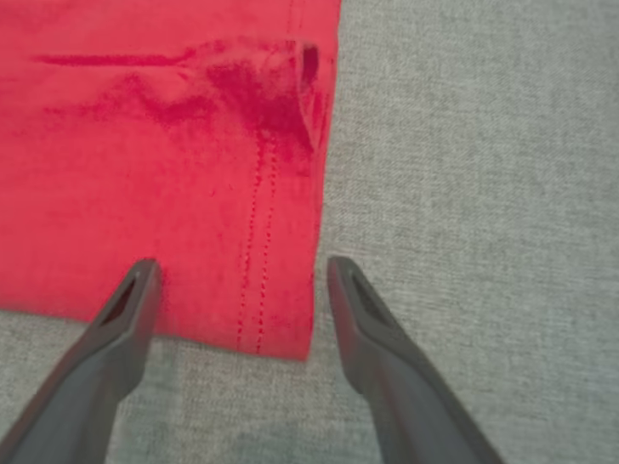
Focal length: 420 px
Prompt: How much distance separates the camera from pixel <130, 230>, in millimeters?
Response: 114

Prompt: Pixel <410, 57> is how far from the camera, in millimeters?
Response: 157

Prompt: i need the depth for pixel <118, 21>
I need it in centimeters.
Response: 14.1

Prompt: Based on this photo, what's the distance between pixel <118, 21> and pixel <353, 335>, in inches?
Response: 5.3

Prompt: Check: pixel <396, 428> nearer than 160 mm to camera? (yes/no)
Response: Yes

